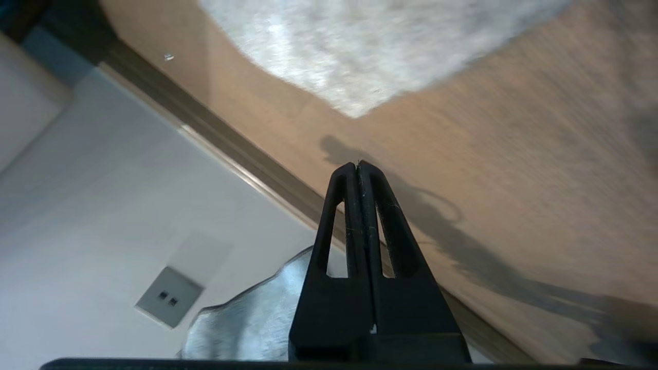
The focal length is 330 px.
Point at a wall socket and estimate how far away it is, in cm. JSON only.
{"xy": [167, 299], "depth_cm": 64.3}
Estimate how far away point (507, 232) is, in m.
0.362
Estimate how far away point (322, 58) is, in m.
0.276
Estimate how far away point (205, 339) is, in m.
0.388
